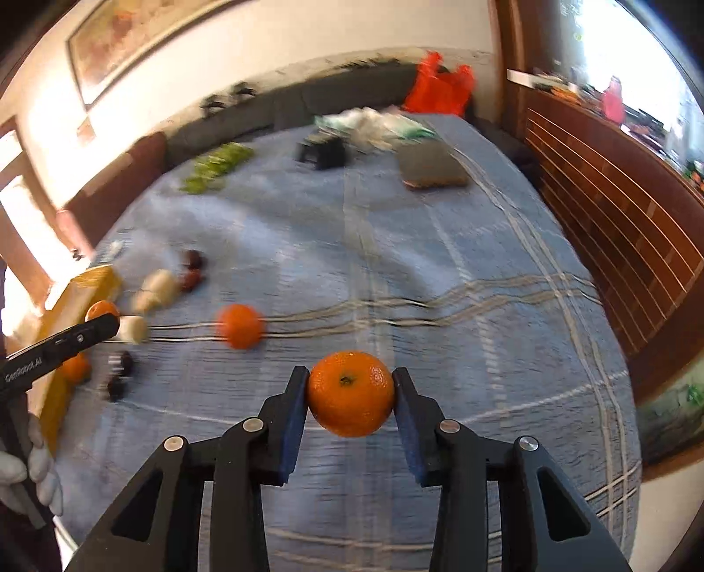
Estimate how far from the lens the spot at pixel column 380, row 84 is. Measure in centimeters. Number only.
103.4
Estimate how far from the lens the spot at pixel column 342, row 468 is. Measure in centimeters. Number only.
13.0
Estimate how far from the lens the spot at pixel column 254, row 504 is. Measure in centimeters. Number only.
4.7
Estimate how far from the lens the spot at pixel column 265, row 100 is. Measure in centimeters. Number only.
109.9
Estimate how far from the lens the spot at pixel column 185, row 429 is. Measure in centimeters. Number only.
16.2
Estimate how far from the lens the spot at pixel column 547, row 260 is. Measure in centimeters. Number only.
17.6
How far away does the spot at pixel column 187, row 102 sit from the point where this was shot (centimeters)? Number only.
117.5
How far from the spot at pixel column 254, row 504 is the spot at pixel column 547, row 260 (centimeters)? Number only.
24.0
